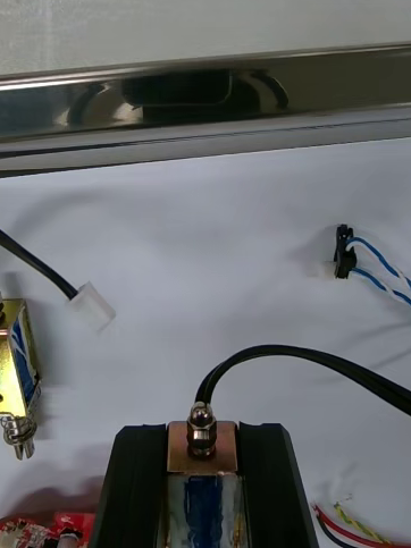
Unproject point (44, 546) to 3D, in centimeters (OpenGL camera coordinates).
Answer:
(-5.5, -9.2, -16.1)

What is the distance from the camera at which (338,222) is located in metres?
0.125

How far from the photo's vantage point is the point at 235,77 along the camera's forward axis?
3.14 inches

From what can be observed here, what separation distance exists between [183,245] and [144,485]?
6.1cm

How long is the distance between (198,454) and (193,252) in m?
0.053

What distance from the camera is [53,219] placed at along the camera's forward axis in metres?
0.118

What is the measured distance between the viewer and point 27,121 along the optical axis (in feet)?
0.263

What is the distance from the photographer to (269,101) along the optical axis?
0.270ft

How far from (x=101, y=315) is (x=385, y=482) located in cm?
12.6

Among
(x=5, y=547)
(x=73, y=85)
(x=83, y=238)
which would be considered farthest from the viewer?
(x=5, y=547)

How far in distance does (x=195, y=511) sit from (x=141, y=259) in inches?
2.46

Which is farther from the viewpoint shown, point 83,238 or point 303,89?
point 83,238

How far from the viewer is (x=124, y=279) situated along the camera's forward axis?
0.420 feet

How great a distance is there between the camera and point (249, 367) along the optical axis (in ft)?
0.477

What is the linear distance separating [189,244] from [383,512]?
139 millimetres

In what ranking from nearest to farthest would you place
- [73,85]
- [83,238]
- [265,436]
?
[73,85] → [265,436] → [83,238]

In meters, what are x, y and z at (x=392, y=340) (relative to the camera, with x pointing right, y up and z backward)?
(0.060, -0.021, -0.145)

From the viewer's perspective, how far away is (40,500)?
166mm

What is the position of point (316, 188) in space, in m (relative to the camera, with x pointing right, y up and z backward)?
(0.030, 0.023, -0.120)

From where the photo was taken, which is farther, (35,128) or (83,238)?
(83,238)

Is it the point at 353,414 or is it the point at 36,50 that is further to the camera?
the point at 353,414

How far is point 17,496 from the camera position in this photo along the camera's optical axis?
6.46 inches

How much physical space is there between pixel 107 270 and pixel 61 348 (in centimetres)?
3.0
